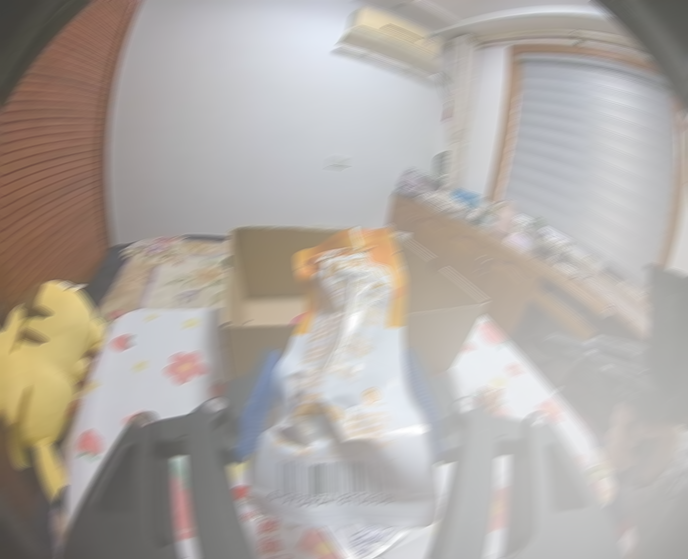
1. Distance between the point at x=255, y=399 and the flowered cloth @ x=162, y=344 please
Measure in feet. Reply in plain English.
The Euclidean distance from the point at x=255, y=399 to the flowered cloth @ x=162, y=344 measures 1.0 feet.
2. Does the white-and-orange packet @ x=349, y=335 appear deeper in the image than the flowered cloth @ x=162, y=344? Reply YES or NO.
NO
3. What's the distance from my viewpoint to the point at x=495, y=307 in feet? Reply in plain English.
From the lens, the point at x=495, y=307 is about 4.6 feet away.
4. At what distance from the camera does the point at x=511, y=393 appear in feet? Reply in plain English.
The camera is separated from the point at x=511, y=393 by 1.1 feet.
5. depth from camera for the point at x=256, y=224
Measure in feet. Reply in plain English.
Seen from the camera, the point at x=256, y=224 lies at a depth of 6.7 feet.
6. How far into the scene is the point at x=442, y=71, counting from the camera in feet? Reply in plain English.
The depth at the point at x=442, y=71 is 5.7 feet.
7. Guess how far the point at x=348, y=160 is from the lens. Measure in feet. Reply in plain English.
The distance from the camera to the point at x=348, y=160 is 6.7 feet.
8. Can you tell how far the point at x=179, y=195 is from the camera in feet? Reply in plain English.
Relative to the camera, the point at x=179, y=195 sits at a depth of 5.5 feet.
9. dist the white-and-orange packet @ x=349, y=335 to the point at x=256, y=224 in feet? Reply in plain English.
The estimated distance from the point at x=256, y=224 to the white-and-orange packet @ x=349, y=335 is 7.0 feet.
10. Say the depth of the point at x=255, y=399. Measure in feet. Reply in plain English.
Relative to the camera, the point at x=255, y=399 sits at a depth of 0.3 feet.
